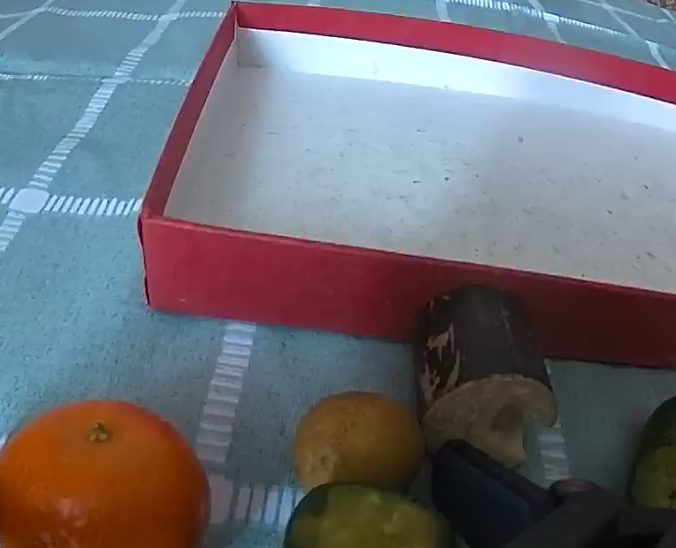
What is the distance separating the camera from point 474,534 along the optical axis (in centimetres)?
11.9

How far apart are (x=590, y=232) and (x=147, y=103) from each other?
0.201 metres

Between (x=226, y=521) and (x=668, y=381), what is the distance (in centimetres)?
14.5

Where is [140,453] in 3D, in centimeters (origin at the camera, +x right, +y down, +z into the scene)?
(-3.6, 3.3, 11.5)

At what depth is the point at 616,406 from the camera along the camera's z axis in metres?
0.183

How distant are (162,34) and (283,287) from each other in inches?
9.73

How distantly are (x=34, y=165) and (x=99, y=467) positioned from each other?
0.171 metres

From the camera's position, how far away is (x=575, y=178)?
0.910ft

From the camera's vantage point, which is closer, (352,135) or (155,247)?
(155,247)

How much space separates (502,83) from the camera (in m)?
0.325

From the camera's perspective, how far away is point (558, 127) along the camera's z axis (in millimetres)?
312

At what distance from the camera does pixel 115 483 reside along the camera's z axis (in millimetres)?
108

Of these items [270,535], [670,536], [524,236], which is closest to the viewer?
[670,536]

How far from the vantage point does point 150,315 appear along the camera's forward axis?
0.615ft

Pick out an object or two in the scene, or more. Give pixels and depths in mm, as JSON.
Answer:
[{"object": "small brown fruit", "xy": [357, 439], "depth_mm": 136}, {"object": "tangerine", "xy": [100, 501], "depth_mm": 104}, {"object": "red tray", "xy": [280, 276], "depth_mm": 172}]

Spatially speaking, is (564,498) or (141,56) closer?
(564,498)

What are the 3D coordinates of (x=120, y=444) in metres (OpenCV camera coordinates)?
(-0.040, 0.032, 0.115)

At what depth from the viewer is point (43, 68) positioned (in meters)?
0.307
